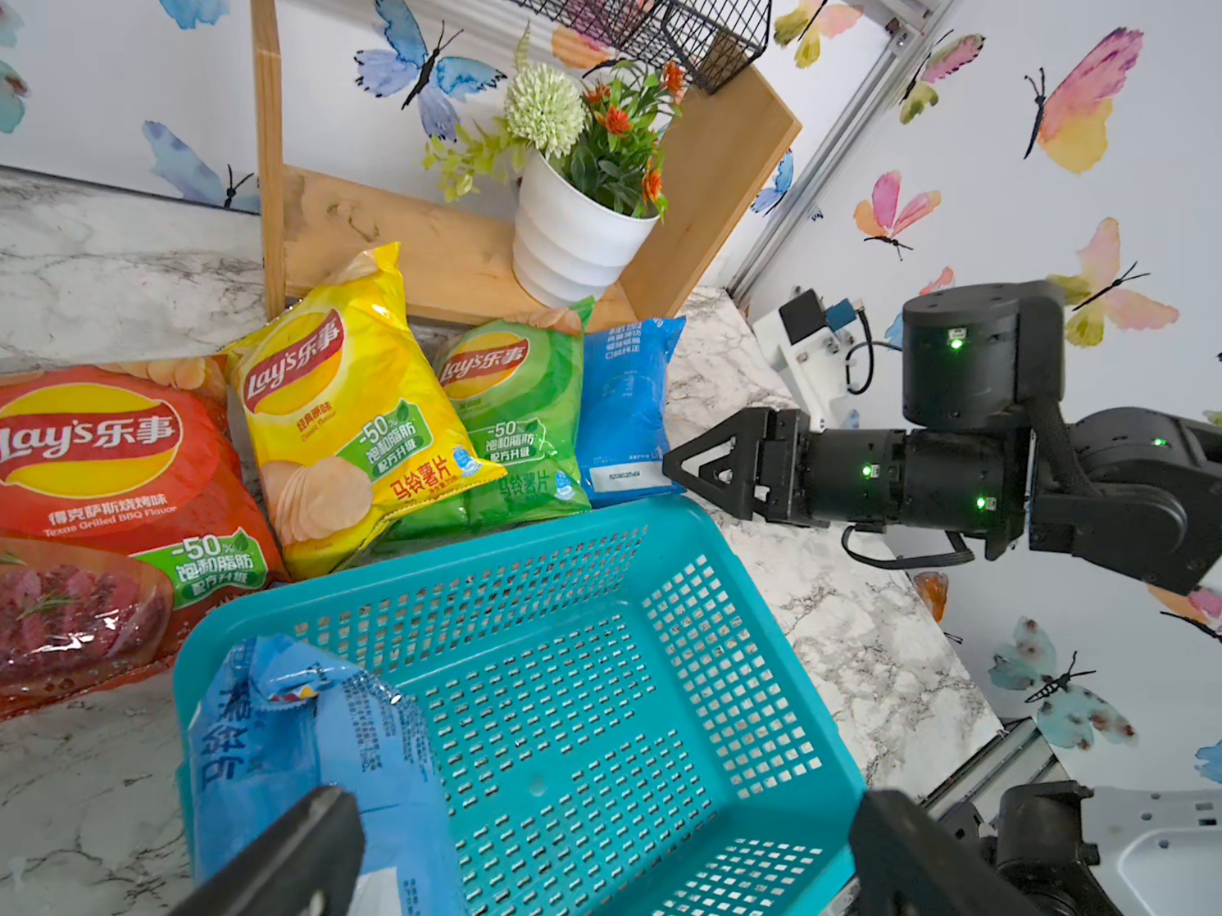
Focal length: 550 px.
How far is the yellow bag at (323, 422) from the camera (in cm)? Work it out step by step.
Real size: about 12.4 cm
Opposite edges: (255, 455), (432, 371)
Size in the image = sqrt((432 - 255)^2 + (455 - 371)^2) = 196 px
Depth = focal length * real size / size in the image = 550 * 12.4 / 196 = 34.8 cm
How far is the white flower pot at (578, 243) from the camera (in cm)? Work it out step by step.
Real size: about 10.4 cm
Opposite edges: (516, 216), (621, 271)
Size in the image = sqrt((621 - 516)^2 + (271 - 216)^2) = 119 px
Depth = focal length * real size / size in the image = 550 * 10.4 / 119 = 48.1 cm
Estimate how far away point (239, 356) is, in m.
0.40
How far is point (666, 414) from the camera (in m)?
0.67
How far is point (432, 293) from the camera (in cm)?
47.5
